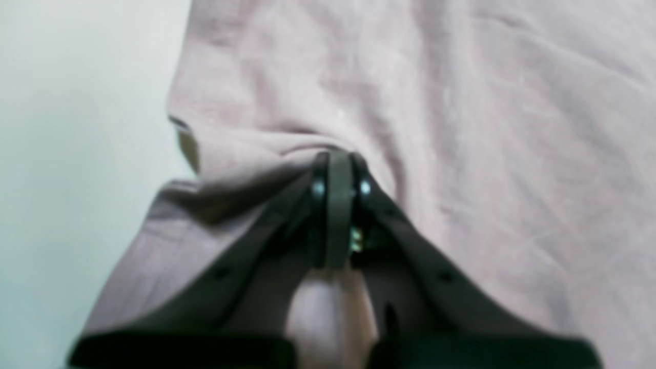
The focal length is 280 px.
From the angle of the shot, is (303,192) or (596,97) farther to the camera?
(596,97)

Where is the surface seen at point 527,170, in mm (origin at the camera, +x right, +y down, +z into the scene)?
(103, -9, 147)

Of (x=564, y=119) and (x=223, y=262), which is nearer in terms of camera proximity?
(x=223, y=262)

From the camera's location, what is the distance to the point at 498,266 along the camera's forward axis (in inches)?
5.58

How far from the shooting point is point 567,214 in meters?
0.14

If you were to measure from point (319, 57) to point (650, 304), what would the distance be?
21.4 cm

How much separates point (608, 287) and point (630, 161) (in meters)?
0.07

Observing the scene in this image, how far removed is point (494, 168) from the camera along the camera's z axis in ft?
0.47

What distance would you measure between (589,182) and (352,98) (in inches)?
5.30

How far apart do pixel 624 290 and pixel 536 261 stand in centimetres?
5.0

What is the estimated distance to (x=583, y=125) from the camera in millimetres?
150

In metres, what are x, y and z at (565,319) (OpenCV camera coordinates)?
(0.120, 0.068, 0.143)

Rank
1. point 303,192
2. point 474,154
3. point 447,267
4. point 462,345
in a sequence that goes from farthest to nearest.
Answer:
point 474,154 → point 303,192 → point 447,267 → point 462,345

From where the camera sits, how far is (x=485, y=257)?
141 mm

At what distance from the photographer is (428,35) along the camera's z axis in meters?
0.15

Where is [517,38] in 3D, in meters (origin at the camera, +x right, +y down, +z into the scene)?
(0.100, -0.081, 0.150)

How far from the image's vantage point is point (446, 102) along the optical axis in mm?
144

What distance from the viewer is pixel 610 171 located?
0.15 m

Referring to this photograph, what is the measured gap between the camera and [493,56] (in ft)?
0.50

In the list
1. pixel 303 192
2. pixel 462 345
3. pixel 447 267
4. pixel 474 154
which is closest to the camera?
pixel 462 345

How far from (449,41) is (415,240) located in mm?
122

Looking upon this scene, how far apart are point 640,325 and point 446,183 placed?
4.97 inches

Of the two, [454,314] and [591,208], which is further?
[591,208]
